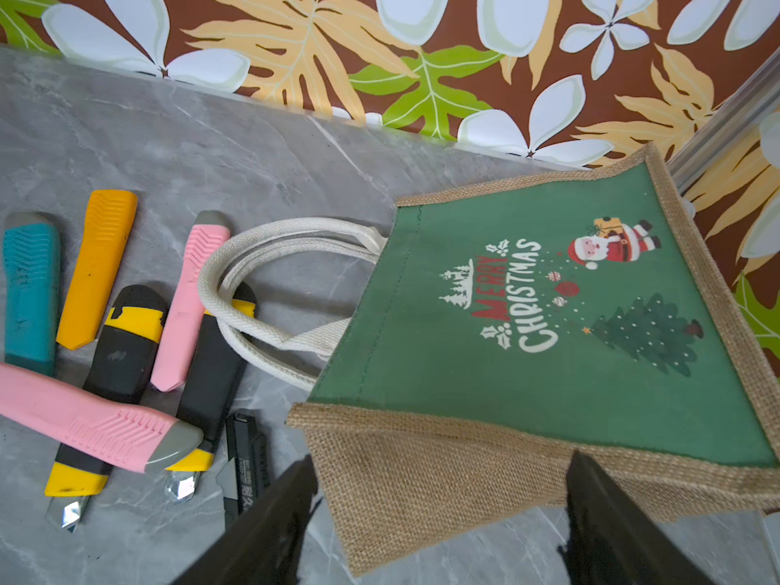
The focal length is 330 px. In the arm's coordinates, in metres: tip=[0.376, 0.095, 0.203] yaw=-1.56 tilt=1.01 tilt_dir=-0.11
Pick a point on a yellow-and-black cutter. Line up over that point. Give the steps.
Yellow-and-black cutter: at (217, 368)
Going straight down, the gripper lands at: (397, 489)
Error right in the image ≈ -0.141 m
Error up in the image ≈ 0.077 m
Image right, in the arm's axes = (cos(yaw), sin(yaw)) = (cos(-1.56), sin(-1.56)) = (0.011, -1.000)
Image up, in the arm's axes = (-sin(yaw), cos(yaw)) = (1.000, 0.011)
Move = error right * image right + error up * image up = -0.141 * (0.011, -1.000) + 0.077 * (1.000, 0.011) = (0.075, 0.142) m
Goal = tip + move = (0.376, 0.095) + (0.075, 0.142) = (0.451, 0.237) m
Distance to move = sqrt(0.075^2 + 0.142^2) = 0.161 m
Lined up already (within 0.02 m)? 0.161 >= 0.02, so no
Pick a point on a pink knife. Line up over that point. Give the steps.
Pink knife: at (210, 234)
Going straight down, the gripper lands at: (397, 489)
Error right in the image ≈ -0.183 m
Error up in the image ≈ 0.193 m
Image right, in the arm's axes = (cos(yaw), sin(yaw)) = (cos(-1.56), sin(-1.56)) = (0.011, -1.000)
Image up, in the arm's axes = (-sin(yaw), cos(yaw)) = (1.000, 0.011)
Move = error right * image right + error up * image up = -0.183 * (0.011, -1.000) + 0.193 * (1.000, 0.011) = (0.191, 0.185) m
Goal = tip + move = (0.376, 0.095) + (0.191, 0.185) = (0.567, 0.280) m
Distance to move = sqrt(0.191^2 + 0.185^2) = 0.266 m
Lined up already (within 0.02 m)? 0.266 >= 0.02, so no
